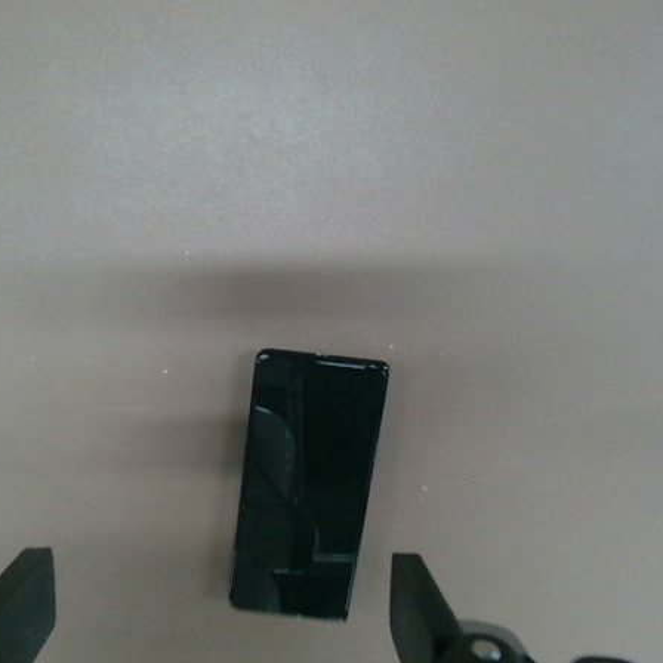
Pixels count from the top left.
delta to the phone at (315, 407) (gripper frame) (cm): right by 4, up by 2 and forward by 15
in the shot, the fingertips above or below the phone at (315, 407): below
